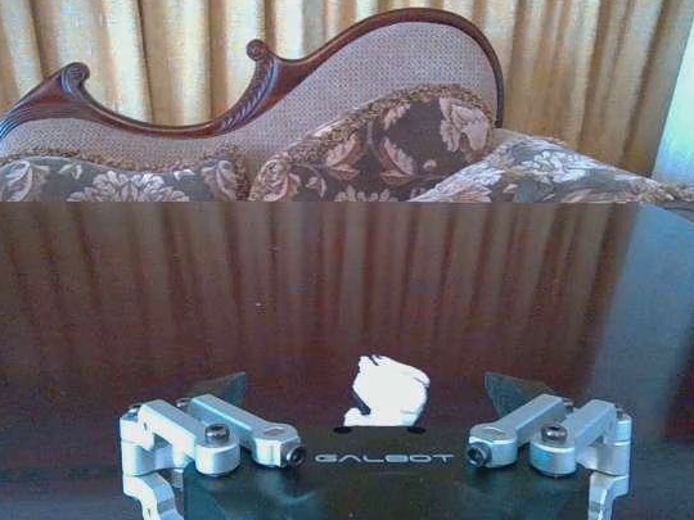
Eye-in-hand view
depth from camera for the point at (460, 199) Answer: 118.8 centimeters.
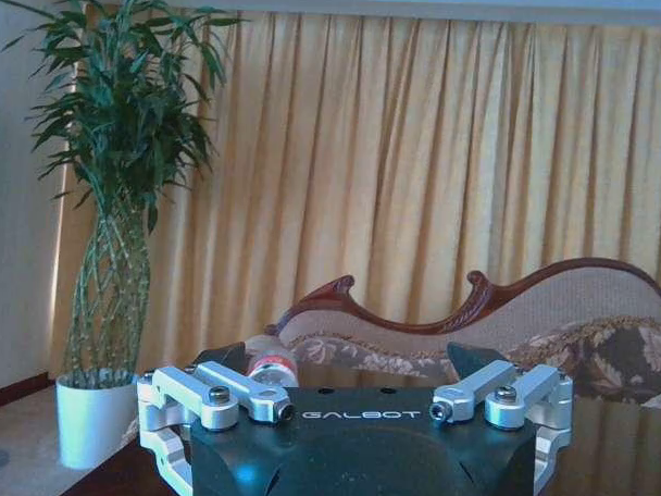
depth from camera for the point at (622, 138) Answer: 231.3 centimeters.
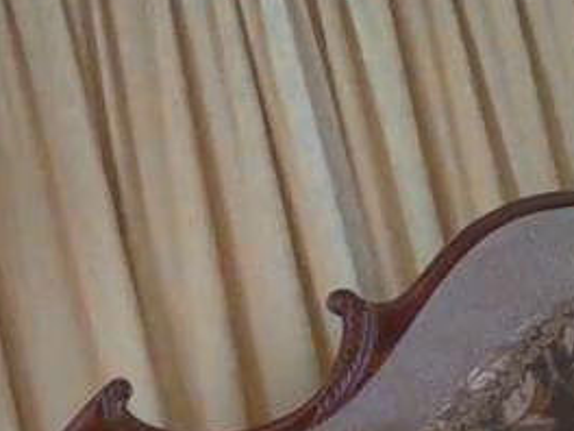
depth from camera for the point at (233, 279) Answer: 250.1 centimeters.
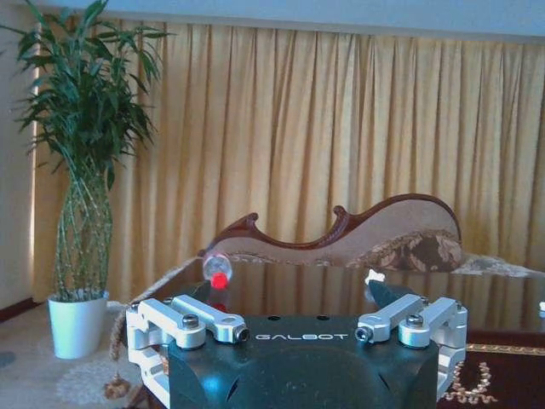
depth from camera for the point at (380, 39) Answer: 268.4 centimeters.
